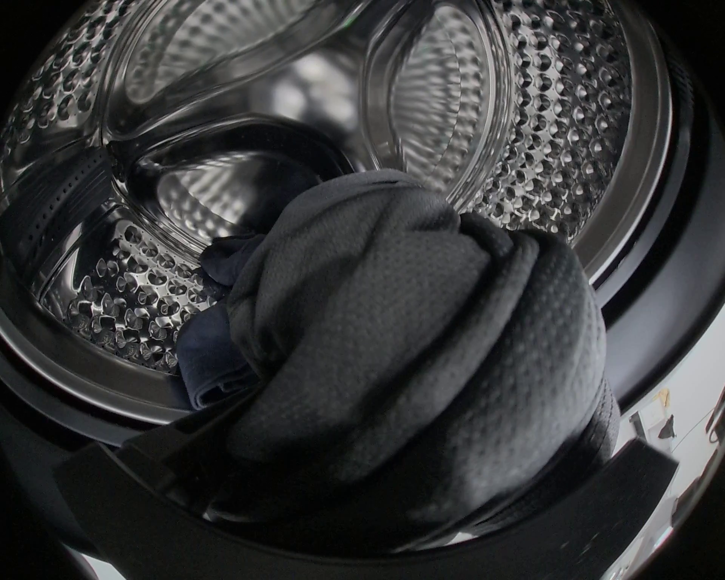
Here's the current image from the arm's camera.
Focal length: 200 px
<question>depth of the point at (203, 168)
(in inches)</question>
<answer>6.2in.</answer>
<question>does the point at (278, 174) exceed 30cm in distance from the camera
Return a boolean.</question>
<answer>False</answer>
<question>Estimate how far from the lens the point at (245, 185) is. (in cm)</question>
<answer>19.6cm.</answer>
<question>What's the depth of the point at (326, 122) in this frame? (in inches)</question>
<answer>6.0in.</answer>
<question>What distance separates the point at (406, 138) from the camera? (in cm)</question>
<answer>18.4cm.</answer>
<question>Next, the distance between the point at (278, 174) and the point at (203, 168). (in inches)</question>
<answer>3.5in.</answer>
